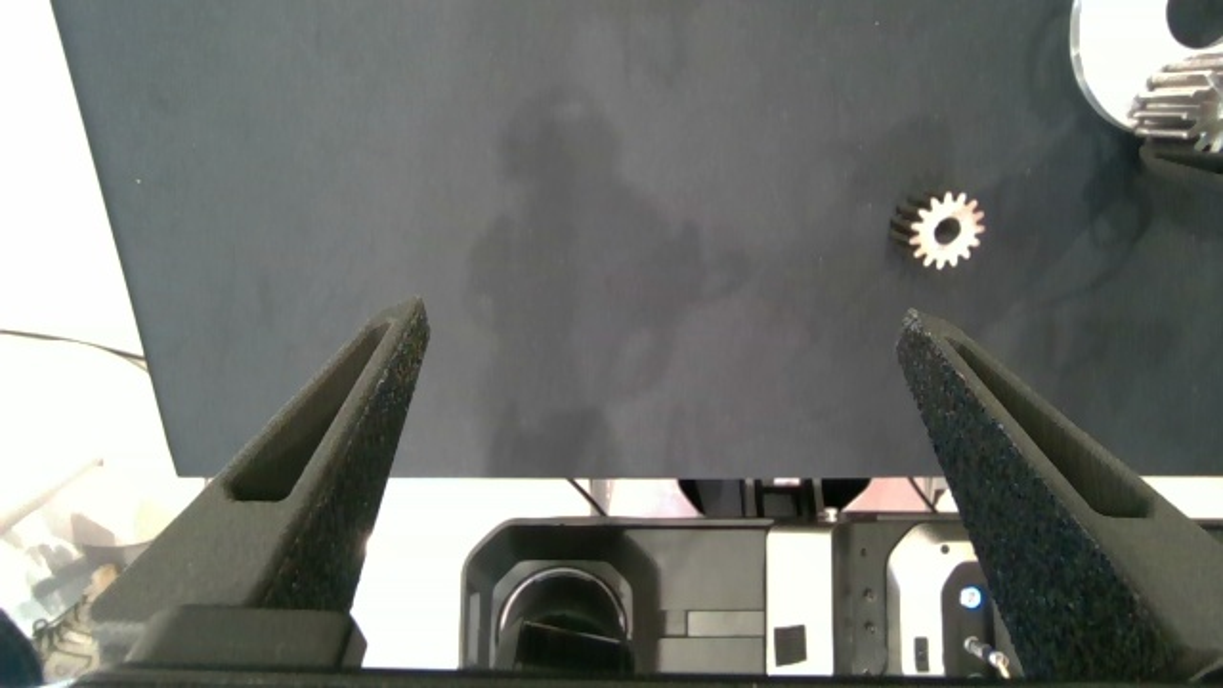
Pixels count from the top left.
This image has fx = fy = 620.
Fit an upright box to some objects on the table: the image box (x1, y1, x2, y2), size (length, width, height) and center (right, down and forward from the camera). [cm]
1. small metal gear: [892, 191, 986, 269], [4.7, 4.2, 2.4], [18.7, -6.6, 35.3] cm

